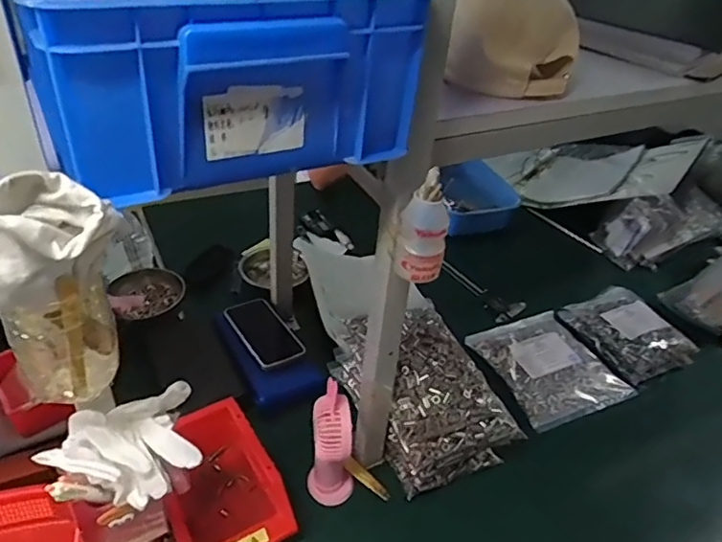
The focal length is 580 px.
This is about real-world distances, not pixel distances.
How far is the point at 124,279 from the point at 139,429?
53.7 cm

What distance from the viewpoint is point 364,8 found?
37.3 cm

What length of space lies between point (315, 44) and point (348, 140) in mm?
83

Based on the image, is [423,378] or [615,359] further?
[615,359]

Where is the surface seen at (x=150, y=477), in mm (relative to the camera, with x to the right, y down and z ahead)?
(-176, 173, 483)

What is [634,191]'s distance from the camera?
1.19 meters

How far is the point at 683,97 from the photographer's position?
2.081ft

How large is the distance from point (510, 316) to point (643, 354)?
0.23 metres

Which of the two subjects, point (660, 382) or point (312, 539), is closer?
point (312, 539)

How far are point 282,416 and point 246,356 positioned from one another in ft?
0.41

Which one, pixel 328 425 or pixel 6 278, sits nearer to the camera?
pixel 6 278

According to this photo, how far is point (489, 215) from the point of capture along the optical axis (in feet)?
3.99

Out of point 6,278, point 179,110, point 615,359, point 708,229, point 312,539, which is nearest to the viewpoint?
point 6,278

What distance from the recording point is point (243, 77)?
365mm

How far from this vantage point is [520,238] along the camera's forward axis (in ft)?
4.44

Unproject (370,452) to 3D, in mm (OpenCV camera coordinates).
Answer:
(12, 241, 767)

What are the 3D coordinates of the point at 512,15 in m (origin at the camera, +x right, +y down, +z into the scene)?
(0.150, -0.252, 0.569)

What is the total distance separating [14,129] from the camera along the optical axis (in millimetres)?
346

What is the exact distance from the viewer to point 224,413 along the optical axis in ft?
2.41

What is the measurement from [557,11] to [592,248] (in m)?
0.74

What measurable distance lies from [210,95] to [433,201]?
213mm

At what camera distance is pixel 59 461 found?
482mm

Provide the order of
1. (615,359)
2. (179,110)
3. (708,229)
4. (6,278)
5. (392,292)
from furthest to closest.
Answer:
1. (708,229)
2. (615,359)
3. (392,292)
4. (179,110)
5. (6,278)
